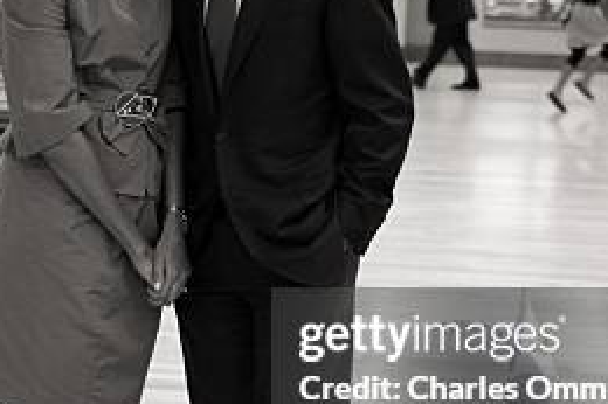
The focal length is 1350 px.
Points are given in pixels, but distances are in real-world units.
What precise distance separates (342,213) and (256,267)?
0.21m

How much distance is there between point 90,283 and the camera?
2653mm

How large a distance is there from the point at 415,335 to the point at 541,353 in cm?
28

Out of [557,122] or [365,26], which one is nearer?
[365,26]

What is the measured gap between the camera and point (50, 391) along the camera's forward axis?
8.75ft

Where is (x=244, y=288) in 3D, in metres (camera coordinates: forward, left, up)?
(2.76, 0.12, -0.18)

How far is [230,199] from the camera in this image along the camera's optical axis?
106 inches

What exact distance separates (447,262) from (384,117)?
450 centimetres

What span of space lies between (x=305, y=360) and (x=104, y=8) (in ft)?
2.68

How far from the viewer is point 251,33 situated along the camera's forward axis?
8.64ft

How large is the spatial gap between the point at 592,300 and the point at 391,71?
30.9 inches

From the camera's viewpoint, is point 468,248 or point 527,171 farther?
point 527,171

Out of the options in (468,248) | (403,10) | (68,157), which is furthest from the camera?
(403,10)

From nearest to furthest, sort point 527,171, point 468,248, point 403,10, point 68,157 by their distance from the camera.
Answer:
1. point 68,157
2. point 468,248
3. point 527,171
4. point 403,10

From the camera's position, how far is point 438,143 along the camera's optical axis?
11.2 m

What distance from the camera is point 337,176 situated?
272 cm

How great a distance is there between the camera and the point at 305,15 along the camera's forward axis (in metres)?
2.63

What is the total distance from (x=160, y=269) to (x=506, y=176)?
7.24 m

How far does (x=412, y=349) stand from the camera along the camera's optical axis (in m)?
2.88

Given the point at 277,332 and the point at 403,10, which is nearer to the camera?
the point at 277,332

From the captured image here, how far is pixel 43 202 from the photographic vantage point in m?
2.63

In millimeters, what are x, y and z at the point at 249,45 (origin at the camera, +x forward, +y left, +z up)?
(2640, 107, 305)

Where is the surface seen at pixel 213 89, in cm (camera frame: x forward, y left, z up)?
(271, 18, 22)
